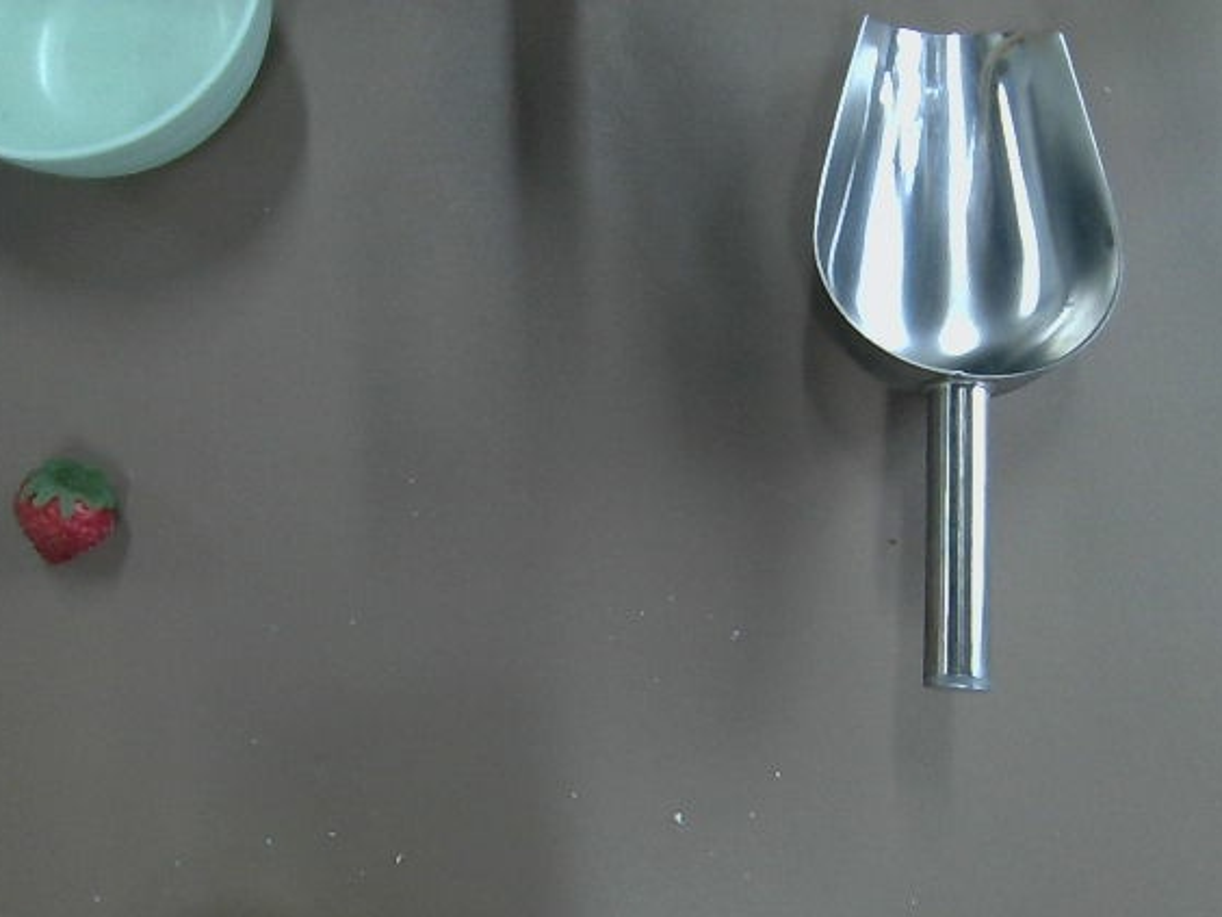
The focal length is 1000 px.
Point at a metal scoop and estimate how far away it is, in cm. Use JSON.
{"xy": [967, 228], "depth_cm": 34.0}
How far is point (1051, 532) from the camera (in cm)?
34.7
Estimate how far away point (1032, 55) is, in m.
0.34
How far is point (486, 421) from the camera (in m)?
0.36
